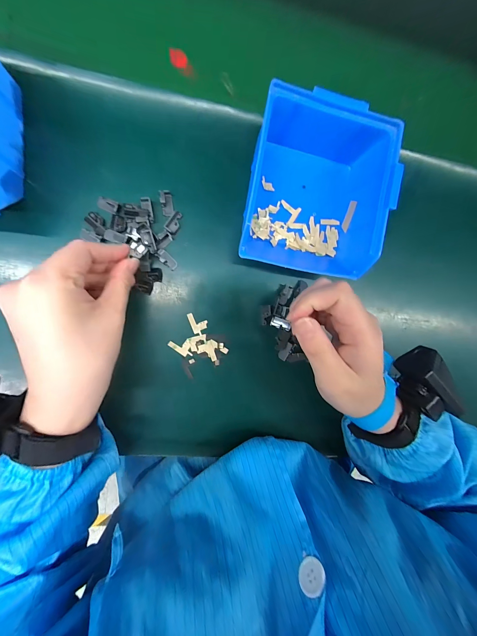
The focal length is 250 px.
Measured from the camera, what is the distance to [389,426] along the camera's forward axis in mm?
212

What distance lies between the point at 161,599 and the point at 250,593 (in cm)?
5.3

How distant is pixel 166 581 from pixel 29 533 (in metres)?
0.094

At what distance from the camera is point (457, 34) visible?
1.765 feet

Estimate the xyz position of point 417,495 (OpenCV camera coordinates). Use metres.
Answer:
(0.170, 0.168, 0.238)

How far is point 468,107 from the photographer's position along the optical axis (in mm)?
516

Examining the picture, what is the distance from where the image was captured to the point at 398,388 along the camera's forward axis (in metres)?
0.229

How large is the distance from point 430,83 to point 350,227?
0.686 m

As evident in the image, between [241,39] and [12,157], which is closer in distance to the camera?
[12,157]

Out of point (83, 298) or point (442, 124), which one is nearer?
point (83, 298)

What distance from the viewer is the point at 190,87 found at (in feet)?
2.525

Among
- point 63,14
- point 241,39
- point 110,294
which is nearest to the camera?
point 110,294

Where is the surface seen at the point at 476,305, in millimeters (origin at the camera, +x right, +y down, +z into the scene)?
(610, -32, 642)

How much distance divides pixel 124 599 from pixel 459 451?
28.8 cm

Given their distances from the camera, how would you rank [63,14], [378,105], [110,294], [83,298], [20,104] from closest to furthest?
[83,298], [110,294], [20,104], [63,14], [378,105]

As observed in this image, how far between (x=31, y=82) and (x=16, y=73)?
13mm

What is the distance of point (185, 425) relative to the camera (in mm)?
270

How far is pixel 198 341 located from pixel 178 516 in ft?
0.505

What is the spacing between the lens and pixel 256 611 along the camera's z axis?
14.8 centimetres

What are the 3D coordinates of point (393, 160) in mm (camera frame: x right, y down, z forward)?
(135, -137, 218)

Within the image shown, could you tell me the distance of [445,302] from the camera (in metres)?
0.765

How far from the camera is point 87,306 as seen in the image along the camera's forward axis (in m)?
0.169

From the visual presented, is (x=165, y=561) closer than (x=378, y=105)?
Yes
